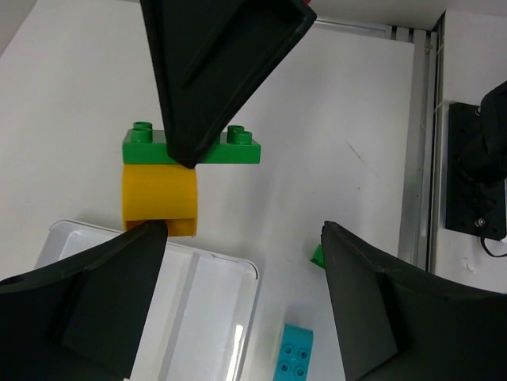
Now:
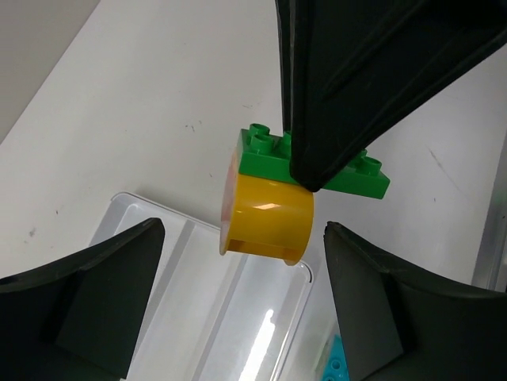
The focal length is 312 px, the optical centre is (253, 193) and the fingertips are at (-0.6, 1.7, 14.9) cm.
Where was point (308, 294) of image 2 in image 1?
[256, 290]
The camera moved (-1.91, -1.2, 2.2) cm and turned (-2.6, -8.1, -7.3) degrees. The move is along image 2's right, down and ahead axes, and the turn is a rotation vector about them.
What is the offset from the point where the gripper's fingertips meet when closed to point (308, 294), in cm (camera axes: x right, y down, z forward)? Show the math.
In image 1: (256, 290)
Lens distortion: small
Without the rotation = (256, 290) rotated by (2.6, 8.1, 7.3) degrees = (289, 278)
Disparity in x = 289 - 308 = -19 px
Pixels from centre = 289 - 253 = 36 px
Depth = (focal length * move right - pixels from centre * move ahead) / disparity = (312 * (-1.91) - 36 * 2.2) / (-19) = (-595.92 - 79.2) / (-19) = -675.12 / (-19) = 35.5 cm
Right of the camera = (x - centre x) * depth / focal length = (308 - 253) * 35.5 / 312 = 6.3 cm
Down from the camera = (y - centre y) * depth / focal length = (294 - 193) * 35.5 / 312 = 11.5 cm
From the fingertips = (right, down, depth) - fingertips = (6.3, 11.5, 35.5) - (-0.6, 1.7, 14.9) = (6.9, 9.8, 20.6) cm
Between the fingers? no
